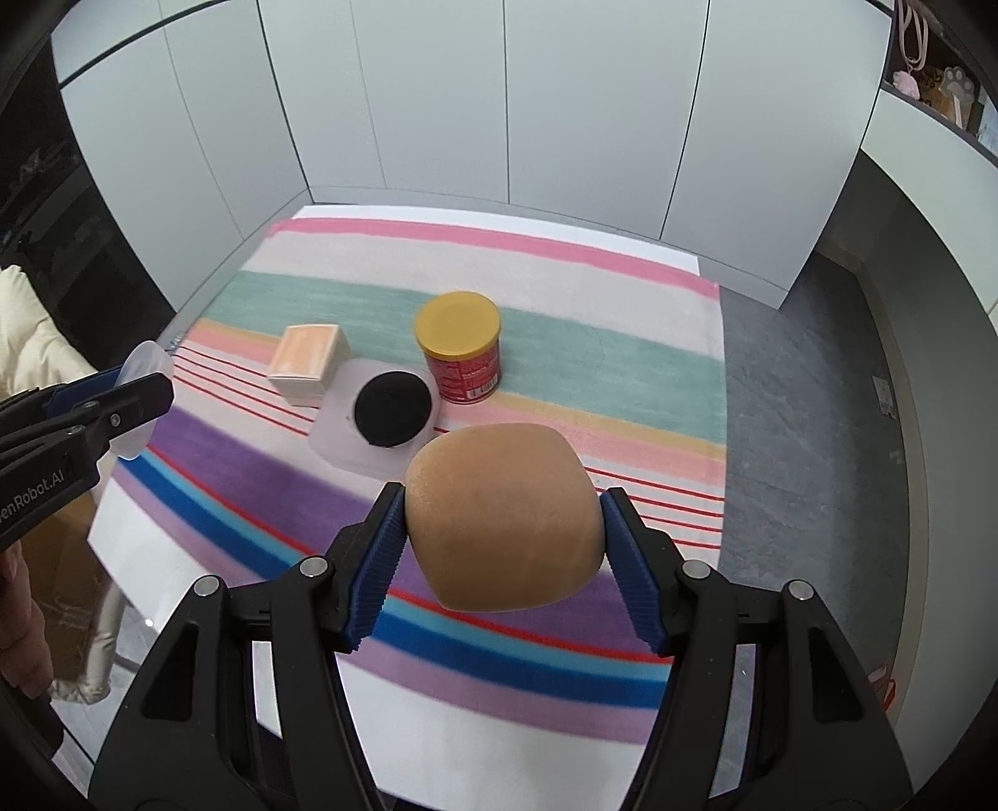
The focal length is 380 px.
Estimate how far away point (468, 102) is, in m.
0.82
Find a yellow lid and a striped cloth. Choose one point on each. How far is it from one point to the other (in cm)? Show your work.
Yellow lid: pixel (455, 325), depth: about 24.4 cm
Striped cloth: pixel (611, 342), depth: about 31.1 cm
Offset in the image plane: about 12.2 cm
Depth offset = 31.1 - 24.4 = 6.7 cm
Straight-line distance = sqrt(offset in the image plane^2 + depth offset^2) = sqrt(12.2^2 + 6.7^2) = 13.9 cm
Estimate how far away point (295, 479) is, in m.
0.25
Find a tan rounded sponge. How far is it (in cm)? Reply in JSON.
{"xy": [504, 519], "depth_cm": 10.2}
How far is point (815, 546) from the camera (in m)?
0.59
